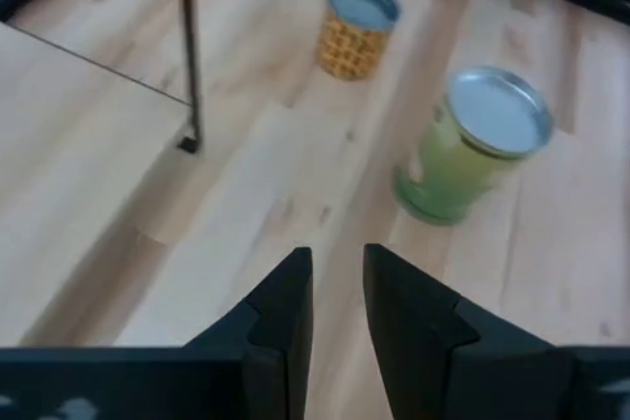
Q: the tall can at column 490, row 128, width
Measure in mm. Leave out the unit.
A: 60
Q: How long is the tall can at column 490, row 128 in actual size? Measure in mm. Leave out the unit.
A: 114
